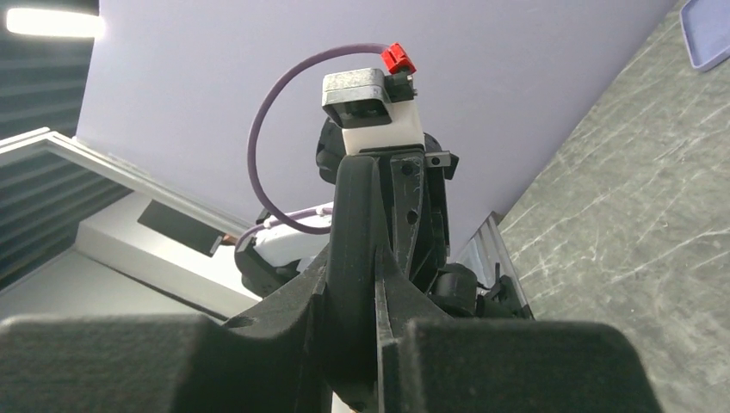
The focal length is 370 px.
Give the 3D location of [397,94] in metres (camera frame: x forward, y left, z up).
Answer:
(0.252, -0.017, 0.075)

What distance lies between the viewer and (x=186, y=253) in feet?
10.788

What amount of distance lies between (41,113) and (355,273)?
3.026 meters

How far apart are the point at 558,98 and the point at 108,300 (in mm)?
3491

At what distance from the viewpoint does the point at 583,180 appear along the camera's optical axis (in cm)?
56.8

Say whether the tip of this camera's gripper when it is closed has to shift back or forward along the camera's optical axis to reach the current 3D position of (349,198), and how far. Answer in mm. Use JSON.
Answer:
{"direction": "back", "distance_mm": 29}

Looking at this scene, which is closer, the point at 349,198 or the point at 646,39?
the point at 349,198

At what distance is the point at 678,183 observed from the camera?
40.8 cm

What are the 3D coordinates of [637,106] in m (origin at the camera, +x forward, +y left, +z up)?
(0.530, -0.381, 0.141)

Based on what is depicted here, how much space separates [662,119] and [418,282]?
0.422m

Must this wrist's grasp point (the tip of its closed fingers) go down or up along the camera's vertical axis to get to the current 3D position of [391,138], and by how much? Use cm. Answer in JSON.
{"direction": "up", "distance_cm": 6.7}

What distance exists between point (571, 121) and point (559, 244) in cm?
27.2

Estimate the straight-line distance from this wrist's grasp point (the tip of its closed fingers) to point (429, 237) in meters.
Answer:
0.141

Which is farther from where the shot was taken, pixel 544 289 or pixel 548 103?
pixel 548 103

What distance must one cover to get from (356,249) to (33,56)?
2.842 meters

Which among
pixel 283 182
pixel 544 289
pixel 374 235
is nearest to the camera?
pixel 374 235

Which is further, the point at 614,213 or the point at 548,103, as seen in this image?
the point at 548,103

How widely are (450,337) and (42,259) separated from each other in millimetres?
3896

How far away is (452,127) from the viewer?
72.2 cm

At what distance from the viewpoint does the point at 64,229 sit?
299.5cm

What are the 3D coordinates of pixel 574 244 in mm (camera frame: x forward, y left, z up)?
(517, -282, -56)

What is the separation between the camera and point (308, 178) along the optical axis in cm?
79.4

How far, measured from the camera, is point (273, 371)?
52 mm

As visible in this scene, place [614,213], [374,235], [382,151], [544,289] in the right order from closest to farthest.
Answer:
[374,235] → [382,151] → [614,213] → [544,289]

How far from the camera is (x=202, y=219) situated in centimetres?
83.3

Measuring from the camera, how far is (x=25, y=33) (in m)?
1.829

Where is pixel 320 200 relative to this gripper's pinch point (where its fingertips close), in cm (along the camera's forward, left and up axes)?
(66.4, 10.5, 2.7)
